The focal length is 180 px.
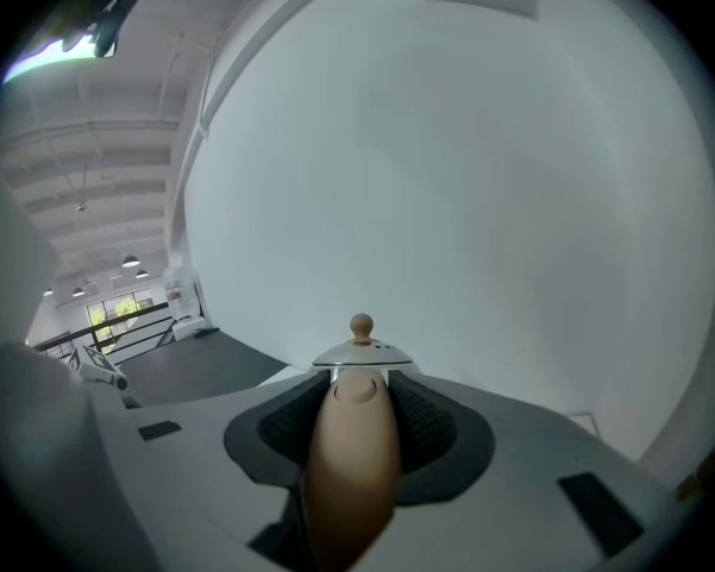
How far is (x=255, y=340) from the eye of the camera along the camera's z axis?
0.710 m

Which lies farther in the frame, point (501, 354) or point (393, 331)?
point (393, 331)

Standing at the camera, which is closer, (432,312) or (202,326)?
(432,312)

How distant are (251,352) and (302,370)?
348mm

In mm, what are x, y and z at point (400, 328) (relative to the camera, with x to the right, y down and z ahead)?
(76, 76, 311)

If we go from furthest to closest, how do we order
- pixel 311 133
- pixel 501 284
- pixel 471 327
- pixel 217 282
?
pixel 217 282 → pixel 311 133 → pixel 471 327 → pixel 501 284

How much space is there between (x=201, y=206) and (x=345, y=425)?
1394mm

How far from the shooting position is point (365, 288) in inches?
13.14

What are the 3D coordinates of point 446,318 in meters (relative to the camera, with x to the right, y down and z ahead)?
(0.138, 0.050, 0.261)

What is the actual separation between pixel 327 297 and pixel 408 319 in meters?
0.185

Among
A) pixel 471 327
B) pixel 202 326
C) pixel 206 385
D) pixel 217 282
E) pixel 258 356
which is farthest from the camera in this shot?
pixel 202 326

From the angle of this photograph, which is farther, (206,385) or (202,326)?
(202,326)

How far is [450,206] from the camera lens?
0.221m

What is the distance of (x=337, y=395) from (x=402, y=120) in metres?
0.355

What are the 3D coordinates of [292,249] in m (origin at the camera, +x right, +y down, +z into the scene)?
(-0.164, -0.093, 0.431)

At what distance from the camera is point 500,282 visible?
0.678 ft

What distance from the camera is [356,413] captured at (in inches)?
3.23

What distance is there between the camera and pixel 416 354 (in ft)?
0.995

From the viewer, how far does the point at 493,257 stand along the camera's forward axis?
0.205 metres

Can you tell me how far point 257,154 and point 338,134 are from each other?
0.336 meters

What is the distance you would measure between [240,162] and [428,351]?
81.1 cm

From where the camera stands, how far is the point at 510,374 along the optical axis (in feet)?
0.709

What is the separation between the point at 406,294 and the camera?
0.291 meters
